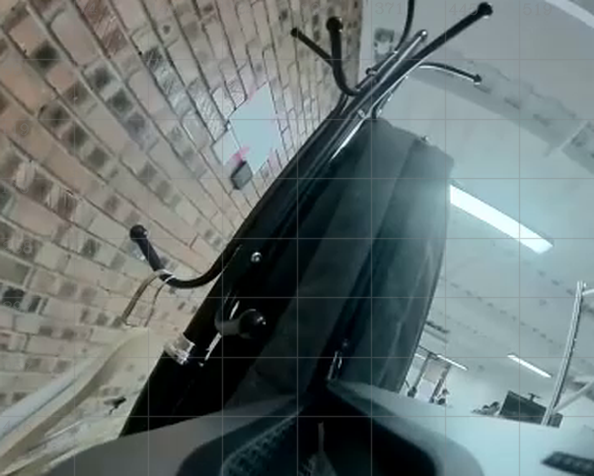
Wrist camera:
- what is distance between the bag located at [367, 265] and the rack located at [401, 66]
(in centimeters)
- 34.9 cm
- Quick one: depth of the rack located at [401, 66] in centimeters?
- 32.3 cm
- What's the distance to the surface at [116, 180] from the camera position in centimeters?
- 54.1 cm
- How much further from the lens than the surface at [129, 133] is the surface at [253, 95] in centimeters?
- 28.6 cm
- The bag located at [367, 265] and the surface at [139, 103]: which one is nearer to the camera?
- the bag located at [367, 265]
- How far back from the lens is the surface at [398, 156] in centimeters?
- 17.5 cm
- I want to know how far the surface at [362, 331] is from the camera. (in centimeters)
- 12.7 cm
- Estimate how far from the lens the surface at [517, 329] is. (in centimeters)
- 301.0 cm
